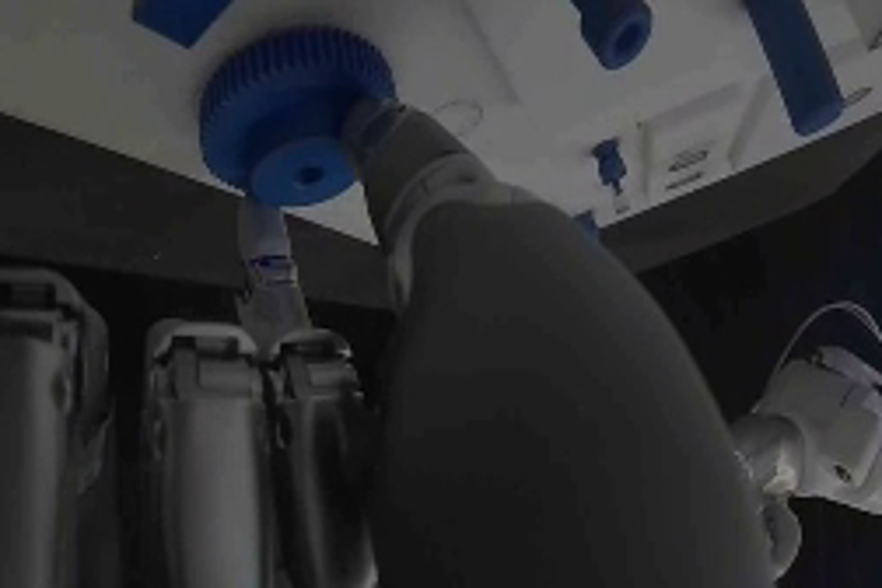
A gripper closing on the blue gear at (274, 113) needs an opening of about 1.4 inches.
The blue gear at (274, 113) sits 4.8 inches from the camera.
